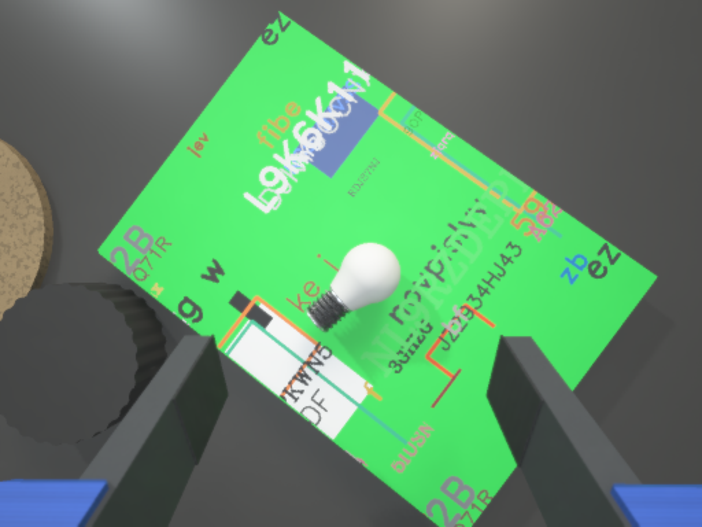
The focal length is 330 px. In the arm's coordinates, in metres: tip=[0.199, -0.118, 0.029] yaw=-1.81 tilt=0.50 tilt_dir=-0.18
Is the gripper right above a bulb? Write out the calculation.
Bulb: pixel (357, 284)
Where the gripper would land: (359, 343)
Gap right in the image ≈ 0.000 m
Gap up in the image ≈ 0.023 m
Image right, in the arm's axes = (cos(yaw), sin(yaw)) = (cos(-1.81), sin(-1.81)) = (-0.237, -0.972)
Image up, in the arm's axes = (-sin(yaw), cos(yaw)) = (0.972, -0.237)
Move = gap right * image right + gap up * image up = 0.000 * (-0.237, -0.972) + 0.023 * (0.972, -0.237) = (0.022, -0.005) m
New position = tip + move = (0.199, -0.118) + (0.022, -0.005) = (0.221, -0.123) m
Distance to move = sqrt(0.022^2 + (-0.005)^2) = 0.023 m
Lined up (within 0.02 m)? 0.023 >= 0.02, so no
